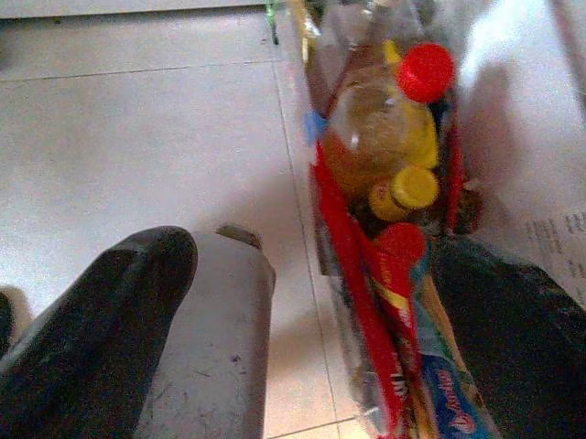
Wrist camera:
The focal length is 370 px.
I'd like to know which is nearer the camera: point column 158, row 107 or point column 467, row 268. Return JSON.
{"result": "point column 467, row 268"}
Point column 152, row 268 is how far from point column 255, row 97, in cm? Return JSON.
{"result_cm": 57.6}
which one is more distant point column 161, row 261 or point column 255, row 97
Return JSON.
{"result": "point column 255, row 97"}
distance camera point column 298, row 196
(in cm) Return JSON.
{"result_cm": 60.5}
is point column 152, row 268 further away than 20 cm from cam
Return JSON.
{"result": false}
